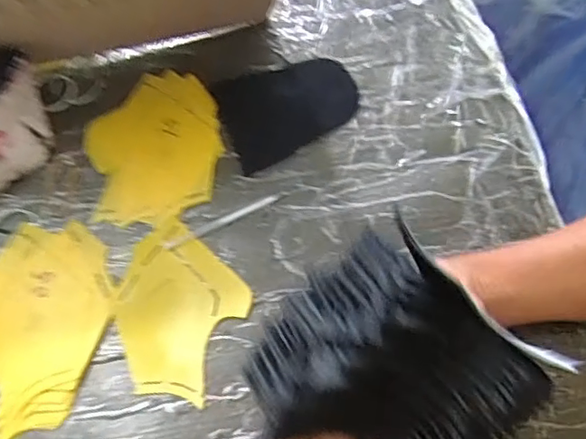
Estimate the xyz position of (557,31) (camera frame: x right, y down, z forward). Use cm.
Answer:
(39.9, -28.5, 86.0)

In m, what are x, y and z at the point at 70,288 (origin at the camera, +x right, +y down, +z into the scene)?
(-0.176, 0.055, 0.450)

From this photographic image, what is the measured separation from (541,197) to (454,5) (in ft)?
0.71

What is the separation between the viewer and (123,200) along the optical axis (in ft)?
1.60

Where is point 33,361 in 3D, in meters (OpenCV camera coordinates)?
(-0.194, 0.107, 0.426)

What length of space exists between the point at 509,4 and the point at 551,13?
6.2 cm

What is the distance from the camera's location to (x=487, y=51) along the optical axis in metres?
0.53

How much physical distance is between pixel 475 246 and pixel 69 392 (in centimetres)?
33.3

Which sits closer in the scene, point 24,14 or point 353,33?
point 24,14

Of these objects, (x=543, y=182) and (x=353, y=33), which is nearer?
(x=543, y=182)

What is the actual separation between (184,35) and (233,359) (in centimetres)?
31.0

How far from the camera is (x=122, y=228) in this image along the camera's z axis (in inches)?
18.79

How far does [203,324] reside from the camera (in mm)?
441

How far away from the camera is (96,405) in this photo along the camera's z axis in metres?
0.42

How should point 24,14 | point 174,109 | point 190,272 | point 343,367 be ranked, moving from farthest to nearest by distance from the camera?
point 174,109, point 190,272, point 24,14, point 343,367

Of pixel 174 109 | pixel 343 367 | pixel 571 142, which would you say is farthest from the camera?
pixel 571 142

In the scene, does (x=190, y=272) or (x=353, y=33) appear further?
(x=353, y=33)

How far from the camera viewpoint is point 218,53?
1.770ft

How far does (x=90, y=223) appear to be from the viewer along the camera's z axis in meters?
0.48

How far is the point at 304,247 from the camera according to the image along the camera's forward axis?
46.7 cm

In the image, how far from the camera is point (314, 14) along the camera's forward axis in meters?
0.56

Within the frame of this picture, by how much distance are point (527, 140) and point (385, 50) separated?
155 mm

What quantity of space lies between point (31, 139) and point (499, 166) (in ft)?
1.31
